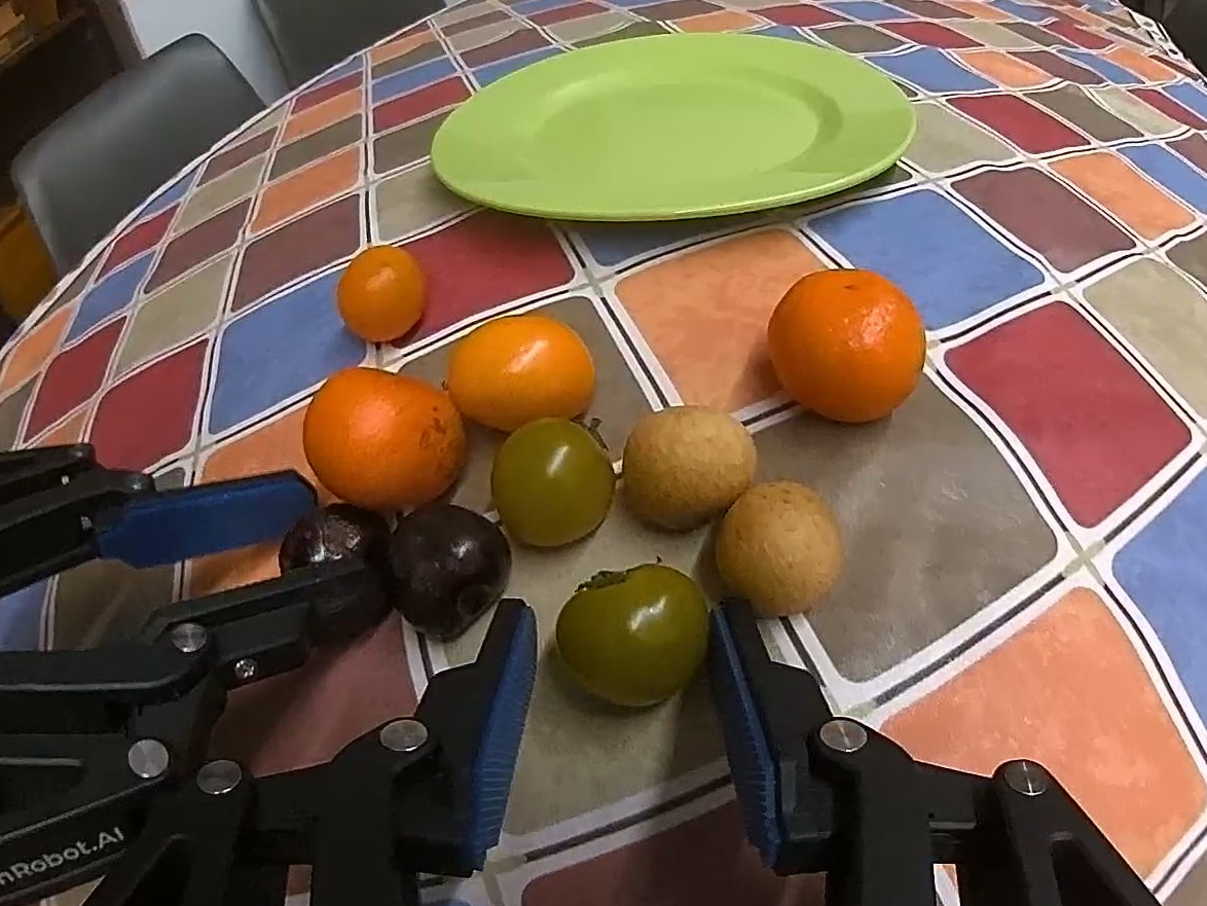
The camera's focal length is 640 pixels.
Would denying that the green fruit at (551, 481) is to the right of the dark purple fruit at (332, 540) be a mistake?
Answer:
yes
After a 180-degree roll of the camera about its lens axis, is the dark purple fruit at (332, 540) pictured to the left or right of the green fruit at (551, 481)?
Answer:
right
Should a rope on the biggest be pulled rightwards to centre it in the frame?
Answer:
yes
